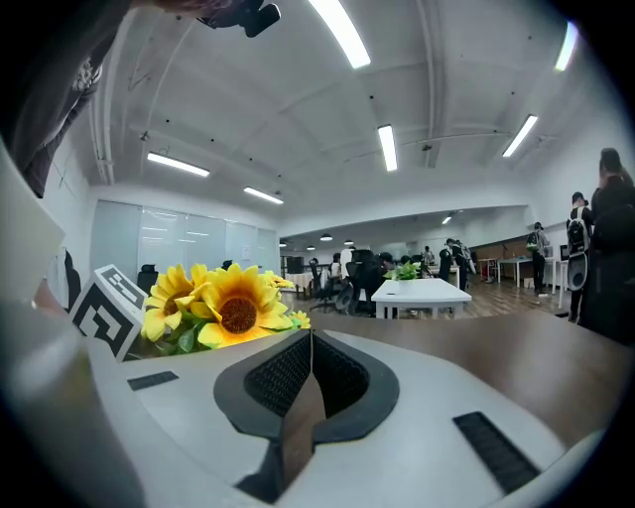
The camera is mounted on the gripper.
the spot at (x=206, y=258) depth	343 cm
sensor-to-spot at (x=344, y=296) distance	249 cm
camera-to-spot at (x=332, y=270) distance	304 cm
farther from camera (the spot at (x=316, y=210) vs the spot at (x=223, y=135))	The spot at (x=316, y=210)
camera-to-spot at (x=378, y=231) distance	512 cm
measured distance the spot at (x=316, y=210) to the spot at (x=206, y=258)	356 cm
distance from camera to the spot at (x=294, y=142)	282 cm
